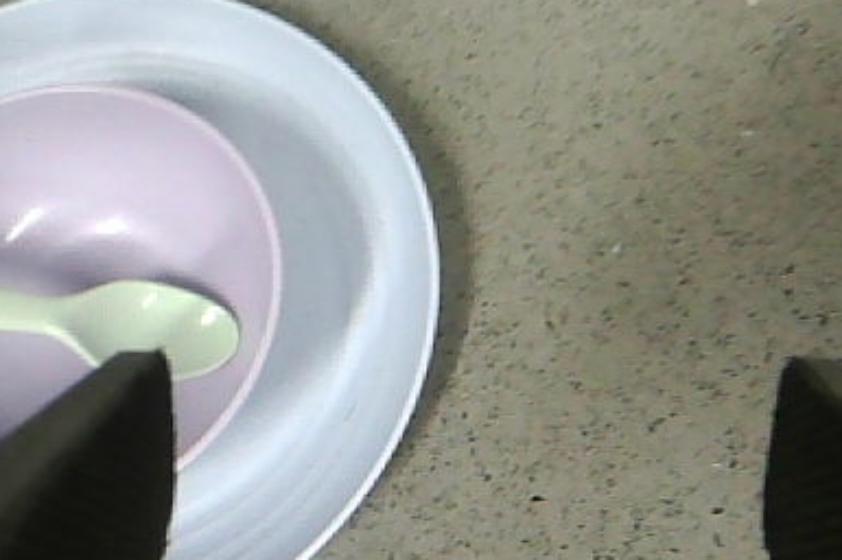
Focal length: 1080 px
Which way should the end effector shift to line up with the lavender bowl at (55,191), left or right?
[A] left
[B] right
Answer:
[A]
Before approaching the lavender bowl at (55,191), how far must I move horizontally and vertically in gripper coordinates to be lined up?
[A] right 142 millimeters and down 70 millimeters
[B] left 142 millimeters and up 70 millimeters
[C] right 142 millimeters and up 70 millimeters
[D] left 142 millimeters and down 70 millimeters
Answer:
[D]
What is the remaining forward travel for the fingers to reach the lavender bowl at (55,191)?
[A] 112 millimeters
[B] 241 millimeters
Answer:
[B]
